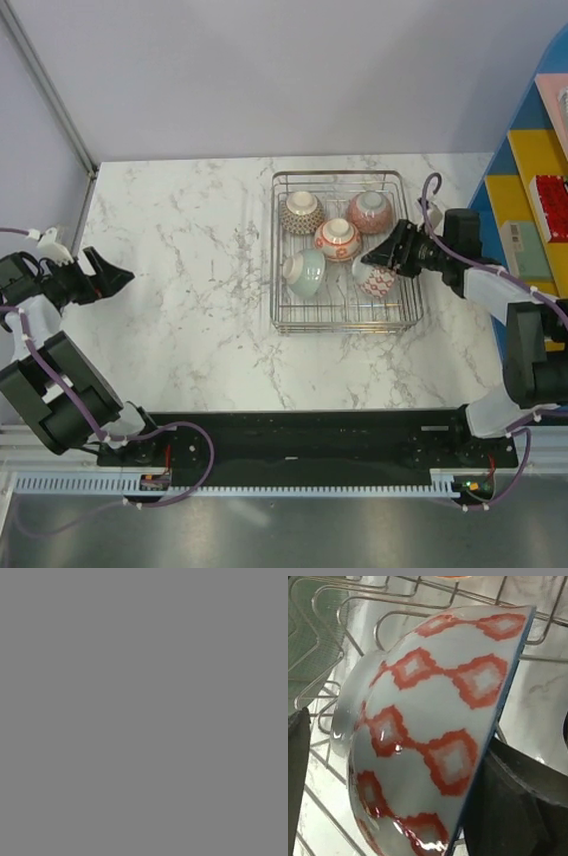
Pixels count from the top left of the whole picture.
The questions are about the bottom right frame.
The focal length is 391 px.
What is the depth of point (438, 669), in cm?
11.1
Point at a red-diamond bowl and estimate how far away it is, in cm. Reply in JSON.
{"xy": [436, 756], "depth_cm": 10.4}
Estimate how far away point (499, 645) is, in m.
0.10
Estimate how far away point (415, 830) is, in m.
0.11
